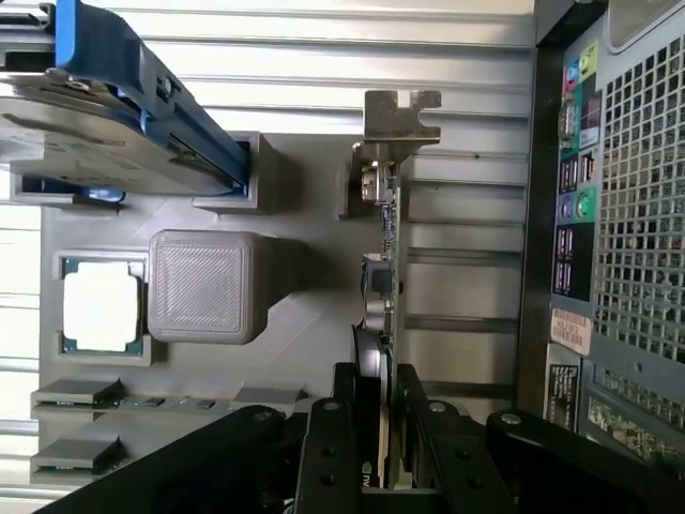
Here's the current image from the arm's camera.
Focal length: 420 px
How far are the grey parts holder at (301, 322) and the point at (657, 216) from each other?
The Euclidean distance from the grey parts holder at (301, 322) to the point at (657, 216) measures 17.6 cm.
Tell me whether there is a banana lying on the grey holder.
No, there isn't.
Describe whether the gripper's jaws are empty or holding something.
The jaws are holding a circuit card with a metal bracket.
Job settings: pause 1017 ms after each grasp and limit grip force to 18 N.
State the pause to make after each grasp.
1017 ms
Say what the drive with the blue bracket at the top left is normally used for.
It is normally used for storing a computer's data.
Where along the depth axis is the grey parts holder at (301, 322), counting from the camera?
The camera sees the grey parts holder at (301, 322) at a depth of 24.7 cm.
